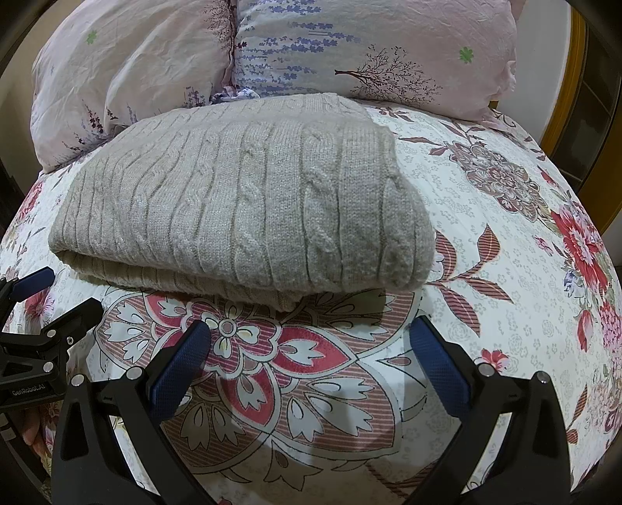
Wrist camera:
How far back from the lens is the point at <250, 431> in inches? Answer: 2.9
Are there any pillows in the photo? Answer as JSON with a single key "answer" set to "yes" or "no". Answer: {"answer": "yes"}
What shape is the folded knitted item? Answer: It is a roughly rectangular bundle with soft, rounded corners.
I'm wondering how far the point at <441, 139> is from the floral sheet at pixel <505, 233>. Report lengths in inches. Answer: 5.2
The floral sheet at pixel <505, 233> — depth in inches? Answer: 5.0
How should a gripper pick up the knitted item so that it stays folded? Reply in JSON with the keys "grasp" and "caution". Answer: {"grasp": "Close the jaws around all of the folded layers together and lift slowly.", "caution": "Avoid pinching only the top layer, as that could unfold it or pull the knit."}
